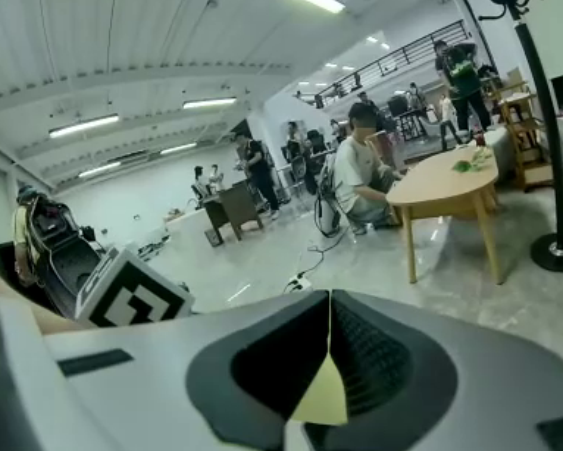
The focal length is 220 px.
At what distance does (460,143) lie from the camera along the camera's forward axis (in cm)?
183.0

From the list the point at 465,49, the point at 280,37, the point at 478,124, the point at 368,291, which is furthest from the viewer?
the point at 280,37

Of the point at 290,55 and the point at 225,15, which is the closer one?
the point at 225,15

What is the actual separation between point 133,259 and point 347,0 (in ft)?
12.92

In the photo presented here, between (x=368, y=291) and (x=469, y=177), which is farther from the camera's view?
(x=368, y=291)

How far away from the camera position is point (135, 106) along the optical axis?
12.075 ft

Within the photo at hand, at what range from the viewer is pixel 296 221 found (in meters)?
3.12

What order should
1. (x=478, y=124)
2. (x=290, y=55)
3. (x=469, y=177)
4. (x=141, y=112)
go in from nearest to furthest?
(x=469, y=177) → (x=478, y=124) → (x=290, y=55) → (x=141, y=112)

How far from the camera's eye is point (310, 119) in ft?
13.63

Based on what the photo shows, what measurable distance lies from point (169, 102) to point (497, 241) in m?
5.38

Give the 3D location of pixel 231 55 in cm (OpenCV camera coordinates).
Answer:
(-96.9, -275.1, 309.9)

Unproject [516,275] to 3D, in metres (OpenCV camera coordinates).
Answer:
(0.939, 0.262, 0.613)

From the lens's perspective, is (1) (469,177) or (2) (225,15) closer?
(1) (469,177)

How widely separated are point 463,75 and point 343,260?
112.56 inches

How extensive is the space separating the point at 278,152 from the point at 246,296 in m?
3.42

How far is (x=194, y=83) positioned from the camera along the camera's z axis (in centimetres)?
366.3

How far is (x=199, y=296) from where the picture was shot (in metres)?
2.12

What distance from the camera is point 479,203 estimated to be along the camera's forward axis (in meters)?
0.61

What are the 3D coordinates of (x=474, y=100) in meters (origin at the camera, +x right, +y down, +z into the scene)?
(2.555, -1.637, 1.975)

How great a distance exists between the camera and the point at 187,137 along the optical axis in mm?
4933

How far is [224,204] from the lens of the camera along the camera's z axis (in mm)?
3273

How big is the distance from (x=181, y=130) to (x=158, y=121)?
22.75 inches

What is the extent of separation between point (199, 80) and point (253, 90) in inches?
45.27
